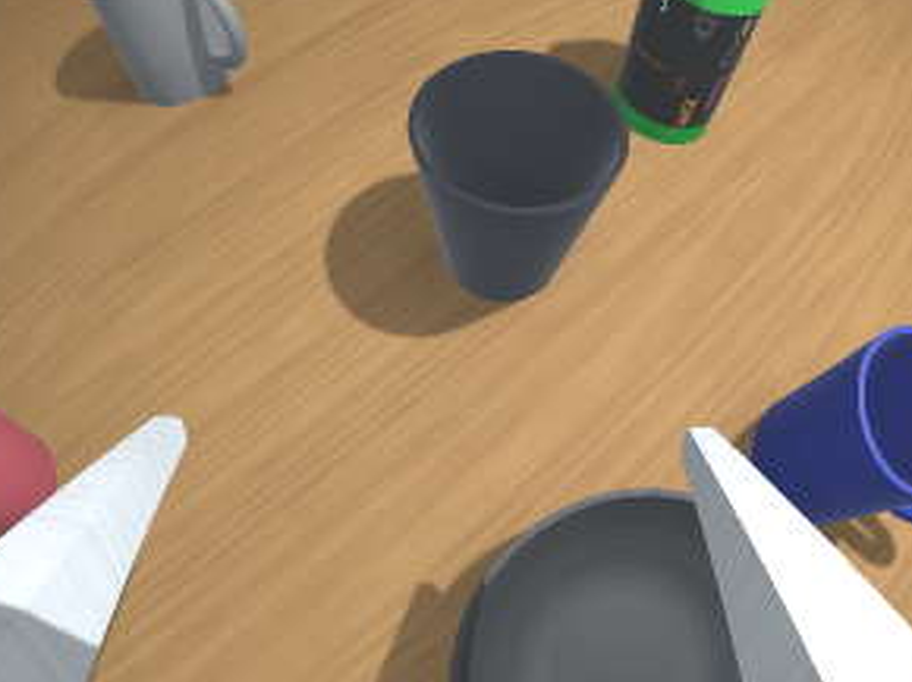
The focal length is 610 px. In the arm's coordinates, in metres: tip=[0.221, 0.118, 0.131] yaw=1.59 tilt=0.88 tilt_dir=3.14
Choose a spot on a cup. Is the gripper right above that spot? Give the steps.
Cup: at (514, 158)
Where the gripper would land if lowered straight down: (440, 508)
Error right in the image ≈ 0.030 m
Error up in the image ≈ 0.157 m
Image right, in the arm's axes = (cos(yaw), sin(yaw)) = (cos(1.59), sin(1.59)) = (-0.019, 1.000)
Image up, in the arm's axes = (-sin(yaw), cos(yaw)) = (-1.000, -0.019)
Move = error right × image right + error up × image up = 0.030 × (-0.019, 1.000) + 0.157 × (-1.000, -0.019) = (-0.158, 0.027) m
Goal = tip + move = (0.221, 0.118) + (-0.158, 0.027) = (0.063, 0.145) m
Length of the move = √((-0.158)² + 0.027²) = 0.160 m
Lined up (within 0.02 m)? 0.160 ≥ 0.02, so no
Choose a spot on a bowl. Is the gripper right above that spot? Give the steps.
Bowl: at (605, 674)
Where the gripper would land if lowered straight down: (440, 508)
Error right in the image ≈ 0.072 m
Error up in the image ≈ -0.073 m
Image right, in the arm's axes = (cos(yaw), sin(yaw)) = (cos(1.59), sin(1.59)) = (-0.019, 1.000)
Image up, in the arm's axes = (-sin(yaw), cos(yaw)) = (-1.000, -0.019)
Move = error right × image right + error up × image up = 0.072 × (-0.019, 1.000) + (-0.073) × (-1.000, -0.019) = (0.072, 0.073) m
Goal = tip + move = (0.221, 0.118) + (0.072, 0.073) = (0.293, 0.191) m
Length of the move = √(0.072² + 0.073²) = 0.103 m
Lined up (within 0.02 m)? 0.103 ≥ 0.02, so no
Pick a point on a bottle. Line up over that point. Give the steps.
Bottle: at (699, 4)
Where the gripper would land if lowered straight down: (440, 508)
Error right in the image ≈ 0.115 m
Error up in the image ≈ 0.209 m
Image right, in the arm's axes = (cos(yaw), sin(yaw)) = (cos(1.59), sin(1.59)) = (-0.019, 1.000)
Image up, in the arm's axes = (-sin(yaw), cos(yaw)) = (-1.000, -0.019)
Move = error right × image right + error up × image up = 0.115 × (-0.019, 1.000) + 0.209 × (-1.000, -0.019) = (-0.211, 0.111) m
Goal = tip + move = (0.221, 0.118) + (-0.211, 0.111) = (0.010, 0.229) m
Length of the move = √((-0.211)² + 0.111²) = 0.238 m
Lined up before the move (within 0.02 m)? 0.238 ≥ 0.02, so no
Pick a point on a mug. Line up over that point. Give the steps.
Mug: at (904, 422)
Where the gripper would land if lowered straight down: (440, 508)
Error right in the image ≈ 0.212 m
Error up in the image ≈ 0.026 m
Image right, in the arm's axes = (cos(yaw), sin(yaw)) = (cos(1.59), sin(1.59)) = (-0.019, 1.000)
Image up, in the arm's axes = (-sin(yaw), cos(yaw)) = (-1.000, -0.019)
Move = error right × image right + error up × image up = 0.212 × (-0.019, 1.000) + 0.026 × (-1.000, -0.019) = (-0.030, 0.212) m
Goal = tip + move = (0.221, 0.118) + (-0.030, 0.212) = (0.191, 0.330) m
Length of the move = √((-0.030)² + 0.212²) = 0.214 m
Lined up before the move (within 0.02 m)? 0.214 ≥ 0.02, so no
